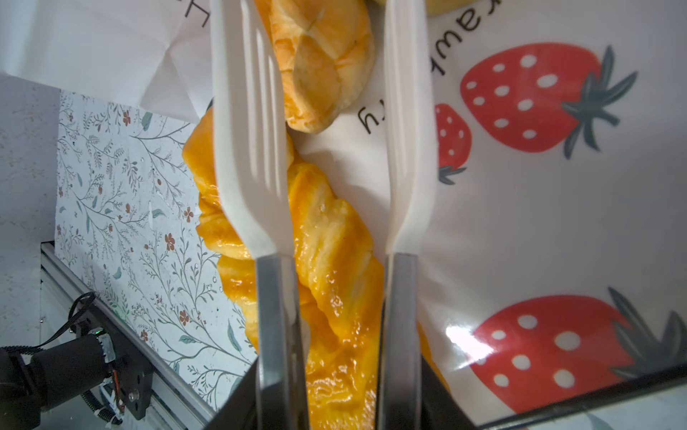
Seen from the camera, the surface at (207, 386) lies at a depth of 24.2 centimeters.
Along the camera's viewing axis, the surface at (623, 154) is 10.1 centimeters out.
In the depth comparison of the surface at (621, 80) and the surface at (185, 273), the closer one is the surface at (621, 80).
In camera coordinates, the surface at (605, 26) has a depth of 10.2 centimeters.
